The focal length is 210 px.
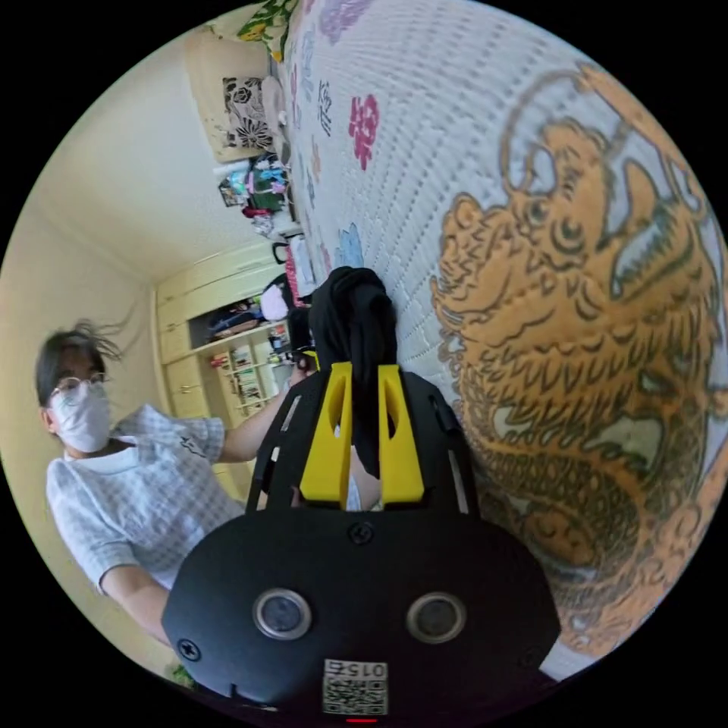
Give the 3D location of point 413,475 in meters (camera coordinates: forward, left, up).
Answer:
(0.064, -0.015, -0.034)

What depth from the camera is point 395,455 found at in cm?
7.0

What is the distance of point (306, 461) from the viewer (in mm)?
68

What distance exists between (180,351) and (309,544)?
130.72 inches

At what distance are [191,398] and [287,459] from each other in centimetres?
335.8

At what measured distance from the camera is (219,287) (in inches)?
94.81

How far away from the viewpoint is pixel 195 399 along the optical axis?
238.5 cm

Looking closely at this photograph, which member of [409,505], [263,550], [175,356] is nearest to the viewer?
[263,550]

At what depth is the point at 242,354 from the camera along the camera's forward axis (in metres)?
2.916

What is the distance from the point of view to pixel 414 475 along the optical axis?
0.209 feet

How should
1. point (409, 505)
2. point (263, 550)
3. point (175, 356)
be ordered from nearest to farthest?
point (263, 550)
point (409, 505)
point (175, 356)

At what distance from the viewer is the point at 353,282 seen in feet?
0.364

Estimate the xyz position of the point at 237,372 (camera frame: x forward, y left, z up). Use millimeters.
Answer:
(2897, 1960, -38)

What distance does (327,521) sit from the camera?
0.153 ft

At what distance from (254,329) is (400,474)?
2.889 meters

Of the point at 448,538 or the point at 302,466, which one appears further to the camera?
the point at 302,466

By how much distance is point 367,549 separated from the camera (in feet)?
0.134

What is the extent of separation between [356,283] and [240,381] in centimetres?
343.6

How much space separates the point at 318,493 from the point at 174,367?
3544 mm

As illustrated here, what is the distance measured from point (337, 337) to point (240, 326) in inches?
115.55

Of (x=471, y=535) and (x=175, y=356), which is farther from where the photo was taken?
(x=175, y=356)

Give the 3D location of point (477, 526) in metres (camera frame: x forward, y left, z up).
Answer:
(0.044, -0.030, -0.042)

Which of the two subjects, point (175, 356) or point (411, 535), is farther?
point (175, 356)
